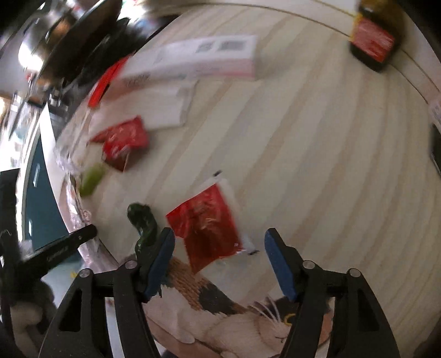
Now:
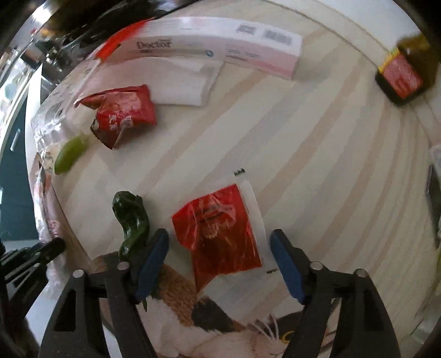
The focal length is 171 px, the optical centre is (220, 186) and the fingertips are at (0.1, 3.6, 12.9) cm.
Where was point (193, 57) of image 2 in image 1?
[171, 82]
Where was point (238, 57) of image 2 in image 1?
[205, 73]
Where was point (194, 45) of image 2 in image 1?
[168, 73]
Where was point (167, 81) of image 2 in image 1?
[153, 109]
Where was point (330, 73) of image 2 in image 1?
[295, 61]
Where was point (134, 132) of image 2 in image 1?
[137, 155]
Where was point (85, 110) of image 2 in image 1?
[94, 145]
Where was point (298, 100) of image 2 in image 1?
[263, 99]
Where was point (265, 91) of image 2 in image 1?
[232, 98]
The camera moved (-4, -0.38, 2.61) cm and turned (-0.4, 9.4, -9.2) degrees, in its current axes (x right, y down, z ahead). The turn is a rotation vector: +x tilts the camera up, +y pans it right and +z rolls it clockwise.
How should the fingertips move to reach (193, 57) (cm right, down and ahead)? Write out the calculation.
Match in image 1: (171, 82)
Lens distortion: noticeable, but triangulation still works here
With the camera's turn undone = (171, 82) rotated by (0.4, -9.4, 9.2) degrees = (158, 65)
Shift in x = 158 − 193 = -35 px
Pixels from centre = 158 − 220 = -62 px
Depth = (focal length × move right − pixels from centre × move ahead) ÷ shift = (171 × (-4) − (-62) × 2.61) ÷ (-35) = (-684 − (-161.82)) ÷ (-35) = -522.18 ÷ (-35) = 14.9 cm
Right of the camera ≈ -3.0 cm
Down from the camera ≈ -14.3 cm
From the fingertips = (right, down, depth) − fingertips = (-3.0, -14.3, 14.9) − (0.1, 3.6, 12.9) = (-3.1, -17.9, 2.0) cm
Between the fingers? no
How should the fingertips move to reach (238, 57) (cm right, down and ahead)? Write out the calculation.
Match in image 1: (205, 73)
Lens distortion: too large to triangulate
Estimated depth ≈ 13.4 cm
Right of the camera ≈ 1.9 cm
Down from the camera ≈ -12.8 cm
From the fingertips = (right, down, depth) − fingertips = (1.9, -12.8, 13.4) − (0.1, 3.6, 12.9) = (1.8, -16.4, 0.5) cm
Between the fingers? no
